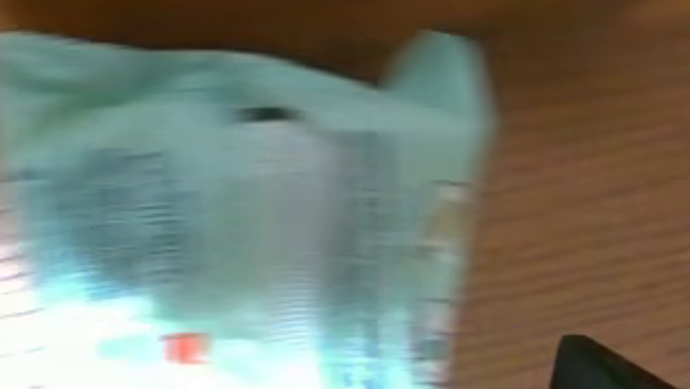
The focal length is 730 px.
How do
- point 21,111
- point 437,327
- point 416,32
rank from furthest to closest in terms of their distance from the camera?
1. point 437,327
2. point 416,32
3. point 21,111

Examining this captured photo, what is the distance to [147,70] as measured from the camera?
127mm

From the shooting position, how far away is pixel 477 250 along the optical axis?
16.2cm

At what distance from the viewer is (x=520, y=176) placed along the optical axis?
16.0 centimetres

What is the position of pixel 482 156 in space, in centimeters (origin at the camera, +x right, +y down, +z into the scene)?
(2.7, -0.8, 15.5)

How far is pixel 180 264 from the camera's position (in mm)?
140

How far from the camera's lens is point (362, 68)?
0.141 m

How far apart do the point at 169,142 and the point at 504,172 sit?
0.070 metres

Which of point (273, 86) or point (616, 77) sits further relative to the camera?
point (616, 77)

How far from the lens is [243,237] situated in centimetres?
14.2

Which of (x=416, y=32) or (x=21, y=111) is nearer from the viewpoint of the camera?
(x=21, y=111)

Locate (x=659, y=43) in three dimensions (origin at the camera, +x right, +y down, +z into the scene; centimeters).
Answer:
(6.4, -3.2, 16.2)

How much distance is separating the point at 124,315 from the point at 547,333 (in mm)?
94

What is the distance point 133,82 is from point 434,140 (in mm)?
61

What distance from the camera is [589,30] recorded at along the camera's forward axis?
0.510 ft

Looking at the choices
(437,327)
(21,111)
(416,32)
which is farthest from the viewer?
(437,327)

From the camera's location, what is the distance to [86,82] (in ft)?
0.407

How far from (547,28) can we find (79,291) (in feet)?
0.347

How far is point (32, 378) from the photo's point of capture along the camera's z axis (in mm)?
137

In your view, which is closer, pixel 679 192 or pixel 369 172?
pixel 369 172

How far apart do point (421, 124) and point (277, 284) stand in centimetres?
4.3

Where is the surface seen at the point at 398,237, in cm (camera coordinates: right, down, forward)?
(1.0, 0.8, 15.4)

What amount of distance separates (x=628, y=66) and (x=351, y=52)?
61 millimetres
